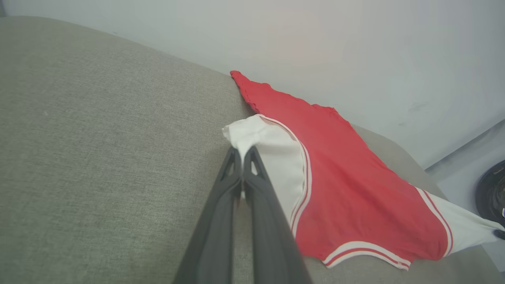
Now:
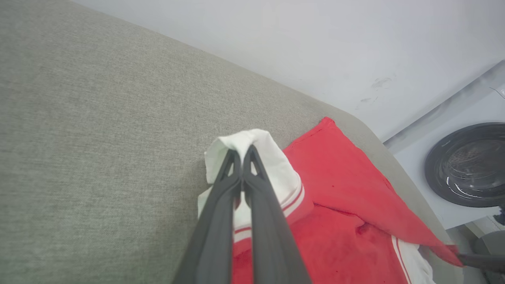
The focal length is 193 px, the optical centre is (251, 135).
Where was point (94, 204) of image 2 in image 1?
[198, 196]
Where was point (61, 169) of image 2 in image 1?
[178, 172]
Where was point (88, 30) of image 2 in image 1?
[177, 76]
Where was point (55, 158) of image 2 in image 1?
[174, 165]
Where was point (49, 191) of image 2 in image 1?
[173, 185]
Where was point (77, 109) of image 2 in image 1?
[181, 134]
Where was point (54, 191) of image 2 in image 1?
[176, 185]
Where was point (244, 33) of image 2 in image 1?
[284, 67]
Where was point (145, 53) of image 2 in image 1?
[214, 92]
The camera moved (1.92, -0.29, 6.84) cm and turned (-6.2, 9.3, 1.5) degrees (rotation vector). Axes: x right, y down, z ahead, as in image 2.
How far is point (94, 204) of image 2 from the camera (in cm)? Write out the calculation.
In image 1: (198, 196)
Lens distortion: too large to triangulate
Estimated depth ~ 12.3 cm
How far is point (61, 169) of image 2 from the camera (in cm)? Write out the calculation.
In image 1: (178, 172)
Lens distortion: too large to triangulate
Estimated depth ~ 12.4 cm
